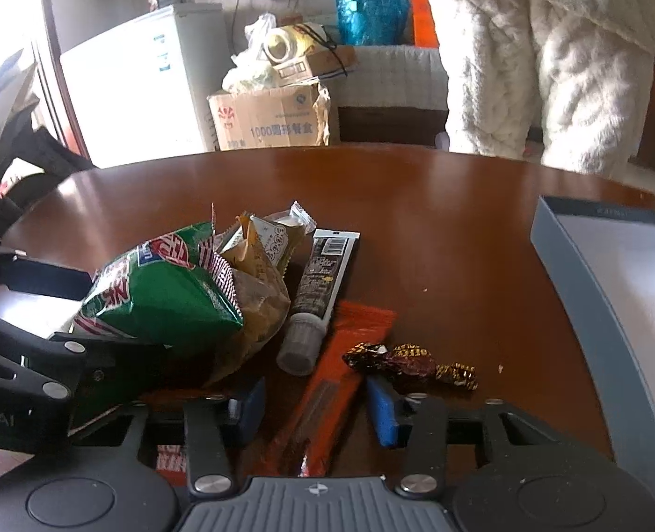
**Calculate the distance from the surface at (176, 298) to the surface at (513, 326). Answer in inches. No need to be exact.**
It's about 7 in.

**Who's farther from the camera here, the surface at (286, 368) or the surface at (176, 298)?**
the surface at (286, 368)

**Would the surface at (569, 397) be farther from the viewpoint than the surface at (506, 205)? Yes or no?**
no

